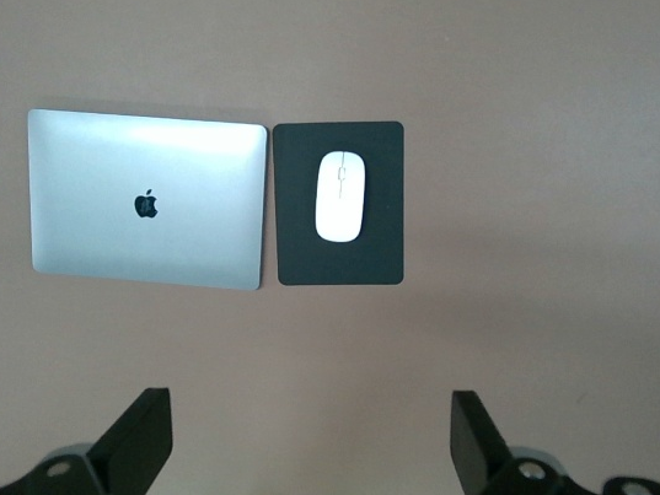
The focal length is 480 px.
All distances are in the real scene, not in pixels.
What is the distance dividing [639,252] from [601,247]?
0.05 metres

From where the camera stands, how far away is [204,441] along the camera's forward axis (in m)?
0.68

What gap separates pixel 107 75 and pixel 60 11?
0.09m

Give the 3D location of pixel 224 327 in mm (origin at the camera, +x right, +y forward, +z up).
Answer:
(-142, 646, -107)

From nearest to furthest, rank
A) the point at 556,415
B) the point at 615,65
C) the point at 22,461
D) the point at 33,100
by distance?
the point at 615,65 → the point at 33,100 → the point at 556,415 → the point at 22,461

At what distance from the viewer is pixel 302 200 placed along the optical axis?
61.0cm

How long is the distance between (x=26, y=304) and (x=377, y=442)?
1.697 ft

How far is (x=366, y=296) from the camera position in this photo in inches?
24.82

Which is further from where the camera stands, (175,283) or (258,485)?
(258,485)

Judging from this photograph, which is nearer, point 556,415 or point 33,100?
point 33,100

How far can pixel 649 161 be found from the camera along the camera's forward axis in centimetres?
58.2

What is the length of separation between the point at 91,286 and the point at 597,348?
26.90 inches

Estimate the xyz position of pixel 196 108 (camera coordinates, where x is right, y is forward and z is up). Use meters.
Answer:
(-0.168, 0.595, 0.174)

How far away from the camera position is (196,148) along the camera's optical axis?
1.951 ft

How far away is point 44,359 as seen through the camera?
66.6 cm

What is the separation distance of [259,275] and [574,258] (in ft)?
1.34

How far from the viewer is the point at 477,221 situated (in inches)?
23.85

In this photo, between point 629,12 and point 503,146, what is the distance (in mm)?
214

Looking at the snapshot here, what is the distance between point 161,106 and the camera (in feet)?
1.96

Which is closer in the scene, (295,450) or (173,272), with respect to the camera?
(173,272)

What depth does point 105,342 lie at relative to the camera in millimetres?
658

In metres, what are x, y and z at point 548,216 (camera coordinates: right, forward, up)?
(0.280, 0.601, 0.039)

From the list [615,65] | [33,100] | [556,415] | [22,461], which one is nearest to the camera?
[615,65]
